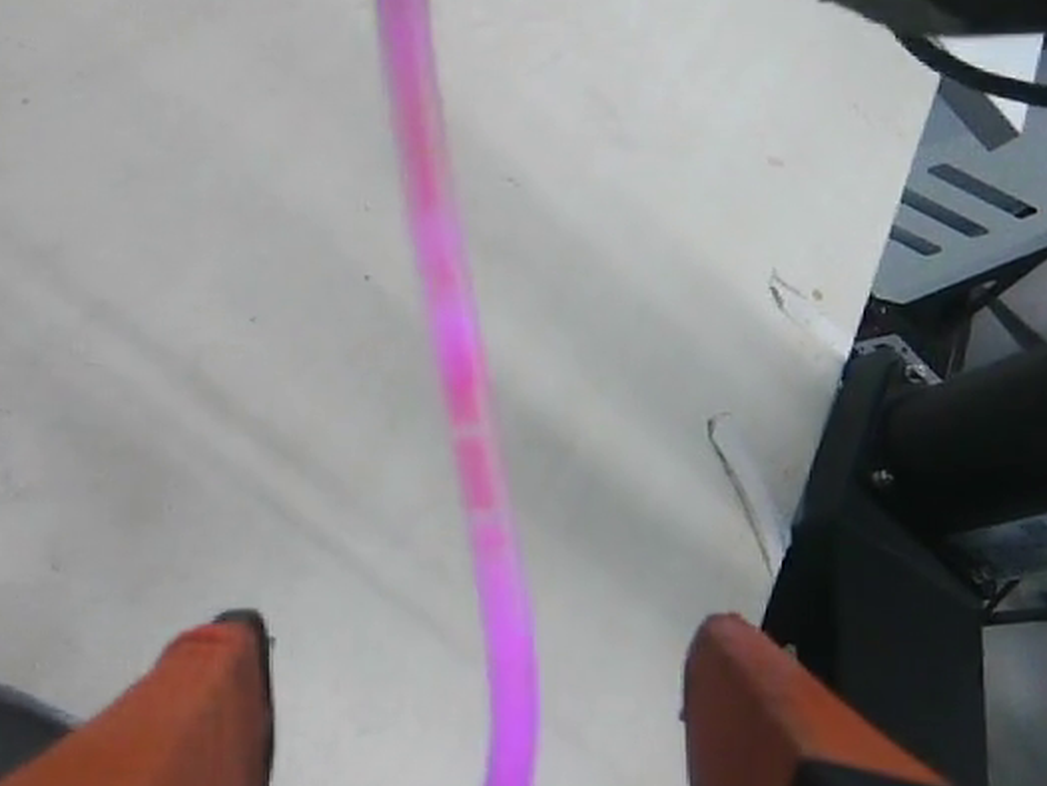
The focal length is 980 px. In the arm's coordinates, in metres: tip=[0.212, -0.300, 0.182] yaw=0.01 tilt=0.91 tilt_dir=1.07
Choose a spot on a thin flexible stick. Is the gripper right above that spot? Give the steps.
Thin flexible stick: pixel (415, 124)
Spot straight below the gripper: (127, 764)
Offset right in the image ≈ 0.074 m
Offset up in the image ≈ 0.236 m
Image right, in the arm's axes = (cos(yaw), sin(yaw)) = (cos(0.01), sin(0.01)) = (1.000, 0.010)
Image up, in the arm's axes = (-sin(yaw), cos(yaw)) = (-0.010, 1.000)
Move = offset right × image right + offset up × image up = 0.074 × (1.000, 0.010) + 0.236 × (-0.010, 1.000) = (0.072, 0.237) m
Goal = tip + move = (0.212, -0.300) + (0.072, 0.237) = (0.284, -0.063) m
Distance to move = √(0.072² + 0.237²) = 0.248 m
Lined up (within 0.02 m)? 0.248 ≥ 0.02, so no
